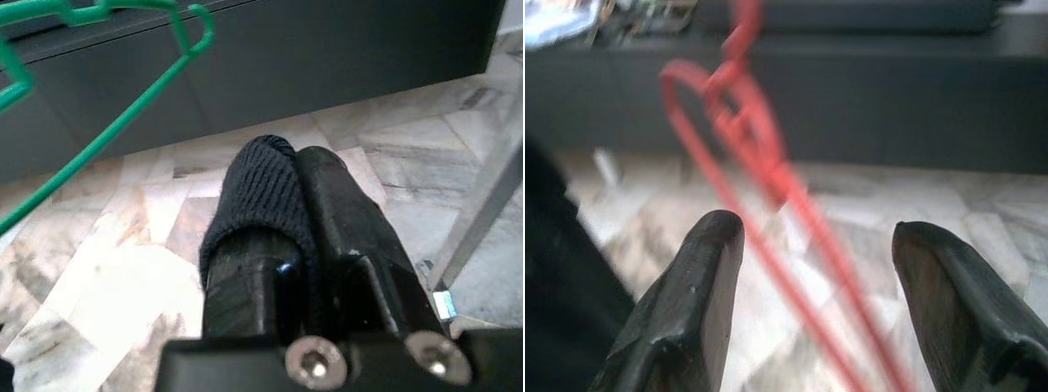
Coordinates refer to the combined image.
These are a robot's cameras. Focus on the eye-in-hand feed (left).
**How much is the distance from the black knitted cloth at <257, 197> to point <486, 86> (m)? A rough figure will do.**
Approx. 1.40 meters

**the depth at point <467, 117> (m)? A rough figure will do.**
Approx. 1.10 meters

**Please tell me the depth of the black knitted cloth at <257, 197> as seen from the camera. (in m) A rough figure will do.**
Approx. 0.07 meters

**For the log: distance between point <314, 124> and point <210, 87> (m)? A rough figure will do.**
Approx. 0.50 meters

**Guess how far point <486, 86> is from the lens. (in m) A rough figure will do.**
Approx. 1.18 meters

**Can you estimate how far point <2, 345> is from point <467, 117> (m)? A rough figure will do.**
Approx. 1.55 meters

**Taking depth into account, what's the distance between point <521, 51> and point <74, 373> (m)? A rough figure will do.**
Approx. 1.76 meters

